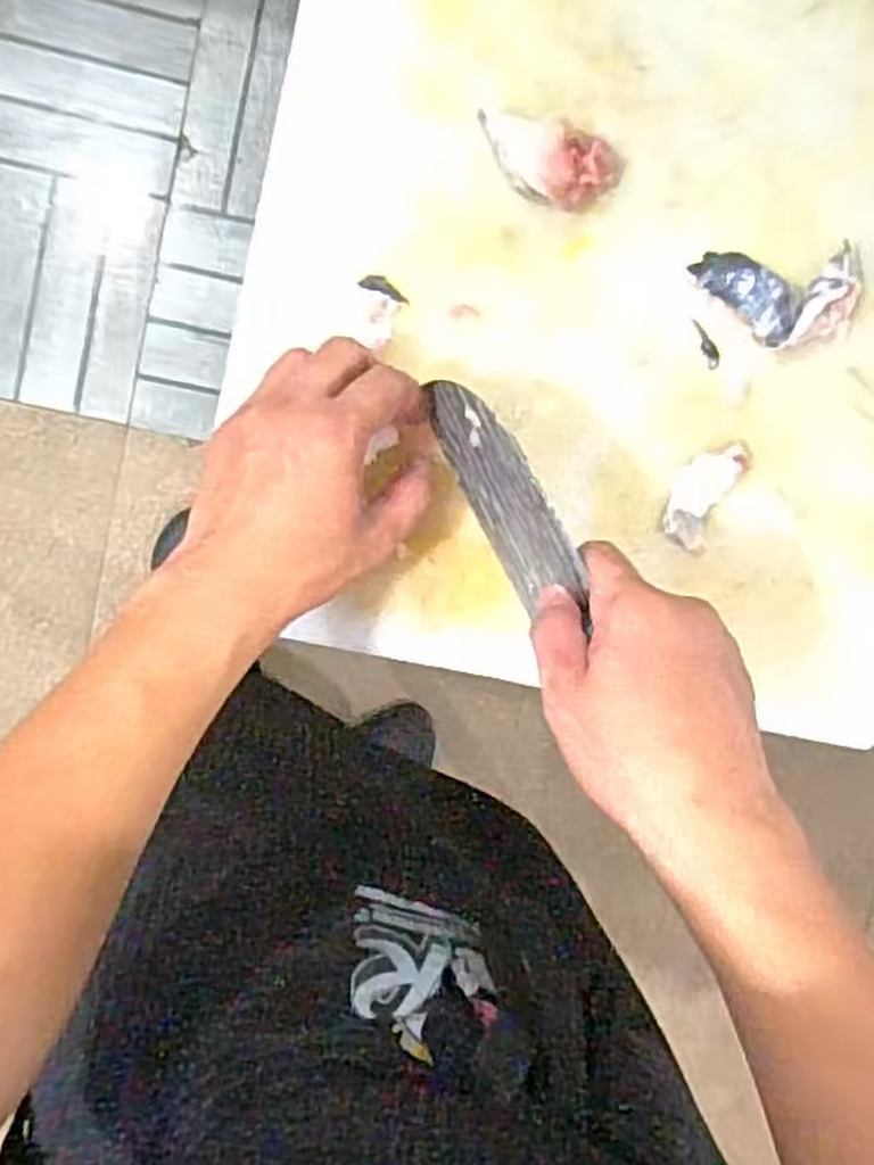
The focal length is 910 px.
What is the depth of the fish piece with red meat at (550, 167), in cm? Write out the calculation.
Edges: (478, 123), (624, 166)
Real span ≈ 7.8 cm
Span in the image = sqrt((624 - 478)^2 + (166 - 123)^2) = 152 px
Distance = focal length * real span / span in the image = 910 * 7.8 / 152 = 46.7 cm
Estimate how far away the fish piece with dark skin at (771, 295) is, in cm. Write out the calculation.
Edges: (687, 272), (860, 260)
Real span ≈ 9.3 cm
Span in the image = sqrt((860 - 687)^2 + (272 - 260)^2) = 173 px
Distance = focal length * real span / span in the image = 910 * 9.3 / 173 = 48.9 cm
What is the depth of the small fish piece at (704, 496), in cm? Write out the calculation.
Edges: (742, 443), (680, 546)
Real span ≈ 6.5 cm
Span in the image = sqrt((742 - 680)^2 + (546 - 443)^2) = 120 px
Distance = focal length * real span / span in the image = 910 * 6.5 / 120 = 49.3 cm
